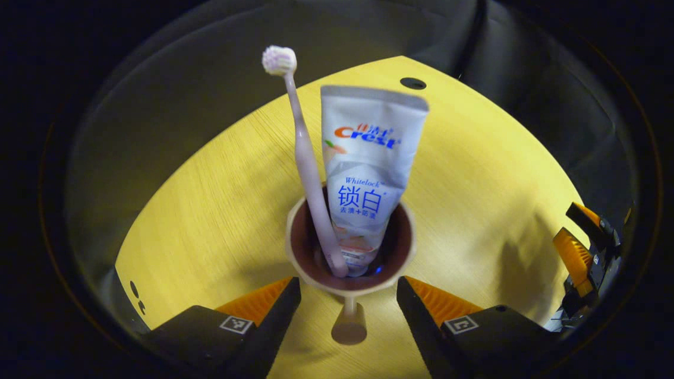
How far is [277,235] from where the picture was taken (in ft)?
0.64

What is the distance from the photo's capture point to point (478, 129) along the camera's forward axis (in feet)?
0.78

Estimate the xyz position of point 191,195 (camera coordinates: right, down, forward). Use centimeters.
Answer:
(-22.7, 0.8, 23.1)

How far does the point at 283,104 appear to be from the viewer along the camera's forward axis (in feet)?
0.88

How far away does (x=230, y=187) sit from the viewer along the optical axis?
0.22 metres

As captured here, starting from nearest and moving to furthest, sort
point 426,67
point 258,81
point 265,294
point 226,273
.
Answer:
1. point 265,294
2. point 226,273
3. point 258,81
4. point 426,67

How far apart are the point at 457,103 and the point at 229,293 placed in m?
0.49

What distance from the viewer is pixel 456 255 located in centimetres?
16.6

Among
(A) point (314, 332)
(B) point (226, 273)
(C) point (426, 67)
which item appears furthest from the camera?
(C) point (426, 67)

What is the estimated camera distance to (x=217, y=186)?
22.7cm

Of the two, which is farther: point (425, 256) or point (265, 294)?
point (425, 256)

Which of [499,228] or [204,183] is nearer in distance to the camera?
[499,228]

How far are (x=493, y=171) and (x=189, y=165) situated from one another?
478mm

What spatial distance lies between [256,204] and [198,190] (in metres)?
0.12

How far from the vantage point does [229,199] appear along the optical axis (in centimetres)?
21.7

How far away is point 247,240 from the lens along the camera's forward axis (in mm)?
196

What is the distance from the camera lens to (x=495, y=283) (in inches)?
5.66

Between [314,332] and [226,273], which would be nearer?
[314,332]

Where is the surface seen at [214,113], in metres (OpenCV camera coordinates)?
(-0.190, -0.135, 0.226)

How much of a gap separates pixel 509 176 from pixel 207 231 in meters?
0.45

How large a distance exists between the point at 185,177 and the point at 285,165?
192 mm

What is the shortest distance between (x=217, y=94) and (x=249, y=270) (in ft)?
0.89

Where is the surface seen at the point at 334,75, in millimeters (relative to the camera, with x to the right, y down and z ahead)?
(-7, -236, 289)
